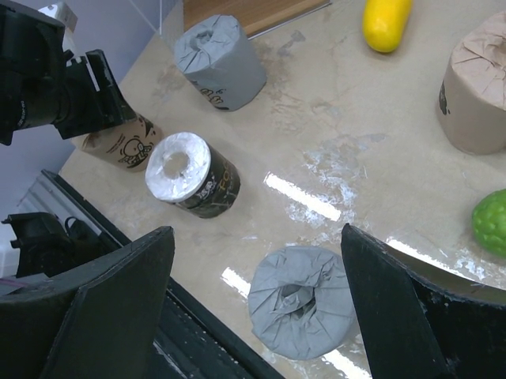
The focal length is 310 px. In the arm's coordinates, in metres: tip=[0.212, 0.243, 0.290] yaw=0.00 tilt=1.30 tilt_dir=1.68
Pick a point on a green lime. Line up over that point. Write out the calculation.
Green lime: pixel (489, 213)
Spot straight below the gripper: (323, 275)
Offset right in the picture ≈ 0.157 m
Offset up in the picture ≈ 0.060 m
Picture right, in the arm's axes = (cos(yaw), sin(yaw)) = (cos(0.00), sin(0.00)) = (1.000, 0.000)
Picture up, in the arm's axes = (-sin(yaw), cos(yaw)) = (0.000, 1.000)
Move = offset right × picture right + offset up × picture up = 0.157 × (1.000, 0.000) + 0.060 × (0.000, 1.000) = (0.157, 0.060) m
Target = tip + move = (0.212, 0.243) + (0.157, 0.060) = (0.369, 0.303) m
Distance to move = √(0.157² + 0.060²) = 0.168 m
Lined up to begin with (within 0.02 m)? 0.168 ≥ 0.02, so no
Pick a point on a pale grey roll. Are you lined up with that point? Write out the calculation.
Pale grey roll: pixel (215, 55)
Spot straight below the gripper: (323, 275)
Offset right in the picture ≈ -0.124 m
Offset up in the picture ≈ 0.309 m
Picture right, in the arm's axes = (cos(yaw), sin(yaw)) = (cos(0.00), sin(0.00)) = (1.000, 0.000)
Picture up, in the arm's axes = (-sin(yaw), cos(yaw)) = (0.000, 1.000)
Move = offset right × picture right + offset up × picture up = -0.124 × (1.000, 0.000) + 0.309 × (0.000, 1.000) = (-0.124, 0.309) m
Target = tip + move = (0.212, 0.243) + (-0.124, 0.309) = (0.088, 0.552) m
Distance to move = √((-0.124)² + 0.309²) = 0.333 m
Lined up (within 0.02 m)? 0.333 ≥ 0.02, so no
